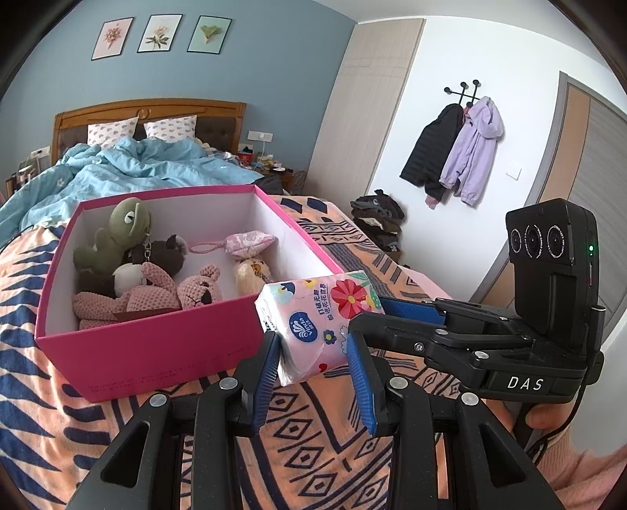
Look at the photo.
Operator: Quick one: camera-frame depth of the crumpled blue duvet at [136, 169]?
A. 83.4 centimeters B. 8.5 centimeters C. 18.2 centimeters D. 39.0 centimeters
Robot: A
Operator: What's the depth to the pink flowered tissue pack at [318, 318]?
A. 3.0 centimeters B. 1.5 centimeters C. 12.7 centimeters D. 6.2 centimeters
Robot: C
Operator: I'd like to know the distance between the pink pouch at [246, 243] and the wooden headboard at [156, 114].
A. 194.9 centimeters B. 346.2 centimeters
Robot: A
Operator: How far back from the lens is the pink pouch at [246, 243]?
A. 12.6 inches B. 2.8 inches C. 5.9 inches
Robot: A
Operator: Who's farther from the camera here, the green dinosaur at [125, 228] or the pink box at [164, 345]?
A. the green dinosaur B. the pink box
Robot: A
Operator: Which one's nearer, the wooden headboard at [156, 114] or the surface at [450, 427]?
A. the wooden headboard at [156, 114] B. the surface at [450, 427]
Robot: B
